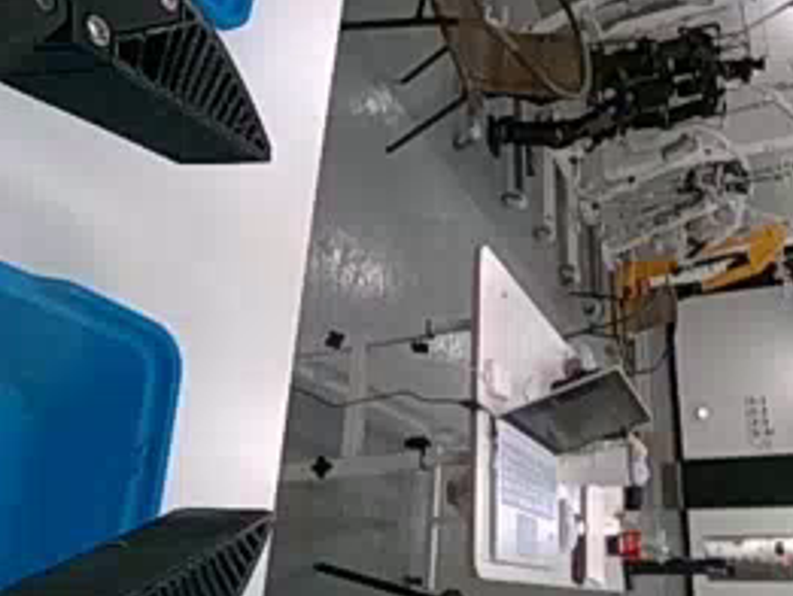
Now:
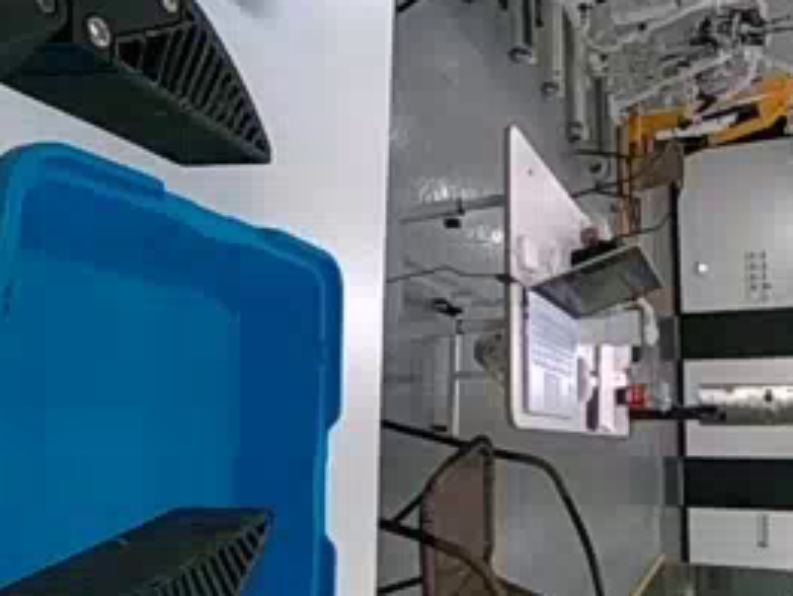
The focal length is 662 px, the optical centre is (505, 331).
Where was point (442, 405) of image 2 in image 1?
[418, 555]
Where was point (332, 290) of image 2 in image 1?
[162, 374]
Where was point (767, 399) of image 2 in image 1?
[778, 552]
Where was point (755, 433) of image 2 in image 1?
[768, 590]
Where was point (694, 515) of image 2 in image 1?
out of view
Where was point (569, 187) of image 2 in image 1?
[560, 325]
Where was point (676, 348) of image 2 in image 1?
[679, 496]
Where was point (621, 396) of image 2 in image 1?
[613, 545]
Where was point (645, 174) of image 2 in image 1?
[638, 316]
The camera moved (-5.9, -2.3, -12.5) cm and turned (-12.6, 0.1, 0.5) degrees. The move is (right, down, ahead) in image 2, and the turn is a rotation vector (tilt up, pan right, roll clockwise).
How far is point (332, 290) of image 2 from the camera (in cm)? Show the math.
Same point in image 1: (162, 374)
Lens distortion: small
Without the rotation = (162, 374) rotated by (12.6, -0.1, -0.5) degrees = (157, 231)
Shift in x = 157 - 332 = -175 px
Pixels from centre = 157 - 505 = -348 px
Depth = (focal length * move right - pixels from centre * move ahead) / shift = (662 * (-5.9) - (-348) * (-12.5)) / (-175) = (-3905.8 - 4350) / (-175) = -8255.8 / (-175) = 47.2 cm
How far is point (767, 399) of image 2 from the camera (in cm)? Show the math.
Same point in image 1: (778, 552)
Lens distortion: small
Without the rotation = (778, 552) rotated by (12.6, -0.1, -0.5) degrees = (765, 397)
Shift in x = 765 - 767 = -2 px, too small to triangulate
Estimated depth ~ 884.5 cm
